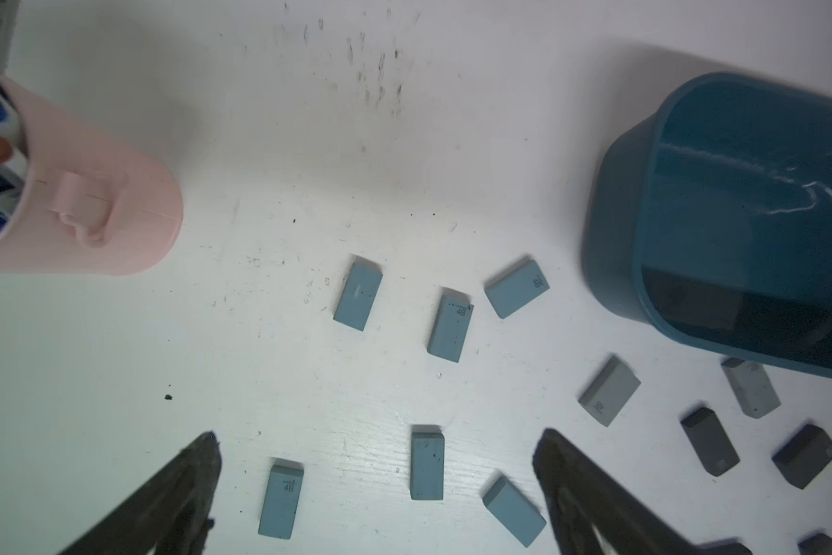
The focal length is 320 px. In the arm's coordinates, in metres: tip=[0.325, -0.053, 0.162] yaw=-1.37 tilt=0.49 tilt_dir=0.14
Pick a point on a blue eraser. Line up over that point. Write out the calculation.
Blue eraser: at (523, 285)
Where the gripper would land: (374, 339)
Gap right in the image ≈ 0.117 m
Gap up in the image ≈ 0.040 m
Image right, in the arm's axes = (cos(yaw), sin(yaw)) = (cos(-1.37), sin(-1.37)) = (0.199, -0.980)
Image up, in the arm's axes = (-sin(yaw), cos(yaw)) = (0.980, 0.199)
Move = gap right · image right + gap up · image up = 0.117 · (0.199, -0.980) + 0.040 · (0.980, 0.199) = (0.062, -0.107) m
Target = tip + move = (0.325, -0.053) + (0.062, -0.107) = (0.387, -0.160) m
Length of the move = √(0.062² + (-0.107)²) = 0.124 m
Lined up to begin with (within 0.02 m)? 0.124 ≥ 0.02, so no
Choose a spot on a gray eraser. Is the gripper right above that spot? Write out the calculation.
Gray eraser: at (614, 384)
Where the gripper would land: (374, 339)
Gap right in the image ≈ 0.191 m
Gap up in the image ≈ -0.033 m
Image right, in the arm's axes = (cos(yaw), sin(yaw)) = (cos(-1.37), sin(-1.37)) = (0.199, -0.980)
Image up, in the arm's axes = (-sin(yaw), cos(yaw)) = (0.980, 0.199)
Move = gap right · image right + gap up · image up = 0.191 · (0.199, -0.980) + (-0.033) · (0.980, 0.199) = (0.006, -0.194) m
Target = tip + move = (0.325, -0.053) + (0.006, -0.194) = (0.331, -0.247) m
Length of the move = √(0.006² + (-0.194)²) = 0.194 m
Lined up (within 0.02 m)? 0.194 ≥ 0.02, so no
